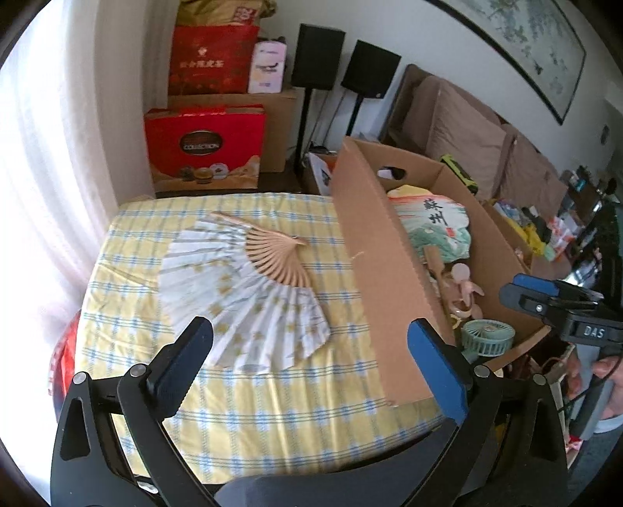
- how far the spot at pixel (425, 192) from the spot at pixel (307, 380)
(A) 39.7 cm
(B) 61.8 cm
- A
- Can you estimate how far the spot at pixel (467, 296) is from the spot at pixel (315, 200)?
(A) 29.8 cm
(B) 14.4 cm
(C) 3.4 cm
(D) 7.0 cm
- A
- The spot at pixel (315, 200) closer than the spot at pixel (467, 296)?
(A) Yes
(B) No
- B
